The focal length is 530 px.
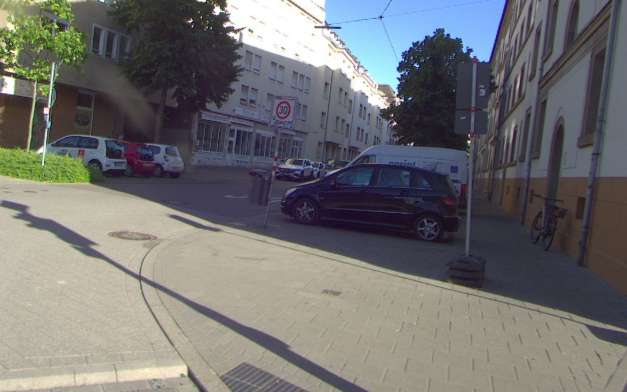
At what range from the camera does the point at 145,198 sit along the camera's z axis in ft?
44.4

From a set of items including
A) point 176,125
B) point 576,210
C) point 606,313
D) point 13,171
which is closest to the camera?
point 606,313

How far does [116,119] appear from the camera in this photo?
30632 millimetres

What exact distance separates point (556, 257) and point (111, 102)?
85.6 feet

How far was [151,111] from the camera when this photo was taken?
3425 centimetres

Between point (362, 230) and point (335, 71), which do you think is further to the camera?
point (335, 71)

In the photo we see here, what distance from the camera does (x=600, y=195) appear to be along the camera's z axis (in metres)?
10.0

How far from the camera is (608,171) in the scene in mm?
9706

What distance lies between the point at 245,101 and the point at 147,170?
23.6 metres

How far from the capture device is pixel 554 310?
640 centimetres

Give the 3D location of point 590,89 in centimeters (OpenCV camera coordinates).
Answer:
(570, -215, 1170)

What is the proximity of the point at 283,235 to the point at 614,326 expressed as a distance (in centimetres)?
561

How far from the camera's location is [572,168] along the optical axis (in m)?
12.6

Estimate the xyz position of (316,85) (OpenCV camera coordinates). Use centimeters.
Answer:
(25, -1115, 5540)

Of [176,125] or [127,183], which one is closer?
[127,183]

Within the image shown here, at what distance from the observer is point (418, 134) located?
23.6m

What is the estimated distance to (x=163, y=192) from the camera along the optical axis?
16.1 m

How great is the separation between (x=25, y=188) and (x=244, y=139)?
3398 cm

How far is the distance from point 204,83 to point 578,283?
22.9m

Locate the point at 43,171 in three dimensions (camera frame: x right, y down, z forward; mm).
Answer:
(-8031, -681, 14810)

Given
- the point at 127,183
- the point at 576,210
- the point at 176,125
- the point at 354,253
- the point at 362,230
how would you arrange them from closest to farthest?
the point at 354,253
the point at 576,210
the point at 362,230
the point at 127,183
the point at 176,125

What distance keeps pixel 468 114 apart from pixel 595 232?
3994 mm

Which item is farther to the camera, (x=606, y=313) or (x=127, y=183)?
(x=127, y=183)
